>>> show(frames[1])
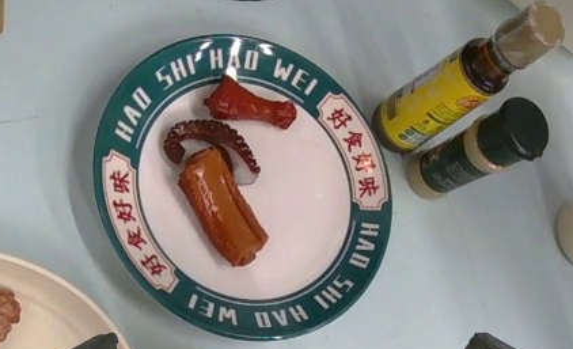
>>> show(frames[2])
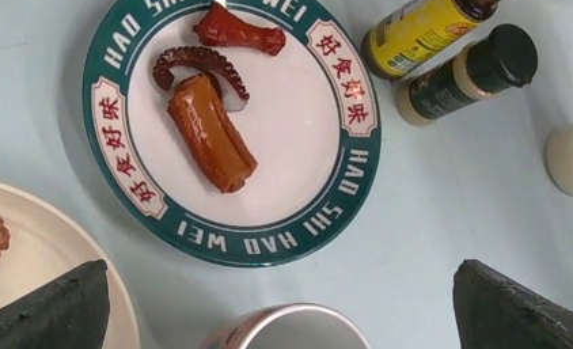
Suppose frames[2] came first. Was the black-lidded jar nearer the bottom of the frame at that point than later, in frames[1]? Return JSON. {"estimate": "no"}
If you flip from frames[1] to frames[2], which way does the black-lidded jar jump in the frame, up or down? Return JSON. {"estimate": "up"}
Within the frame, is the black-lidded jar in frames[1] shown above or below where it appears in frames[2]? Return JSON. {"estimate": "below"}
